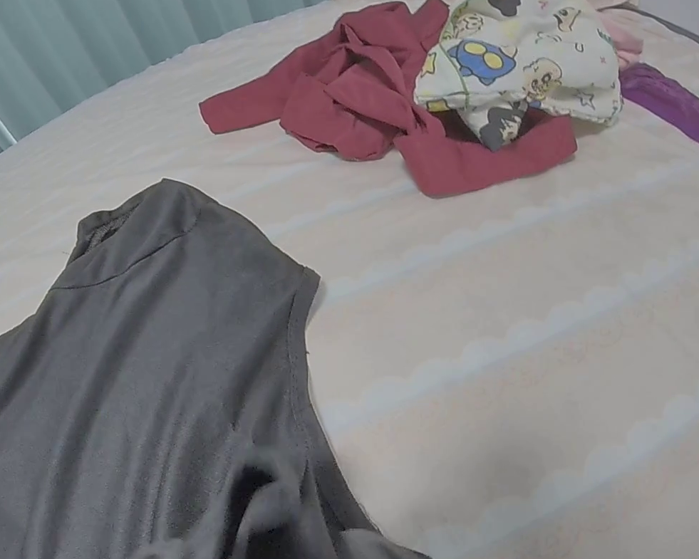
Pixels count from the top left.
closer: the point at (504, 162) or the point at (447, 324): The point at (447, 324)
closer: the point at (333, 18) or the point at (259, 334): The point at (259, 334)
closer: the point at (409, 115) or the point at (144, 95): The point at (409, 115)
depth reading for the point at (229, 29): 124.0 centimeters
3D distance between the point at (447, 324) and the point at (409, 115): 17.3 centimeters
